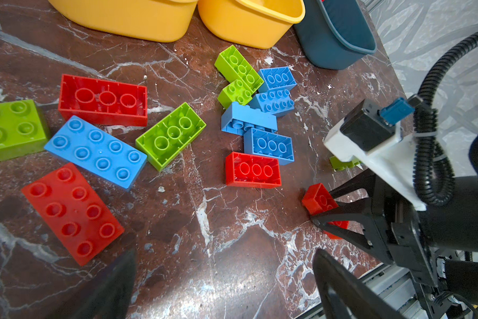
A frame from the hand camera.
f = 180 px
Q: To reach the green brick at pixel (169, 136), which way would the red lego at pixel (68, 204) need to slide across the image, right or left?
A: right
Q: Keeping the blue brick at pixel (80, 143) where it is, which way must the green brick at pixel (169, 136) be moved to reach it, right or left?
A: left
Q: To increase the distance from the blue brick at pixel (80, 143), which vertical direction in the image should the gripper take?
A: down
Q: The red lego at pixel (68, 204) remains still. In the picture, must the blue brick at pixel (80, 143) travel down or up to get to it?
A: down
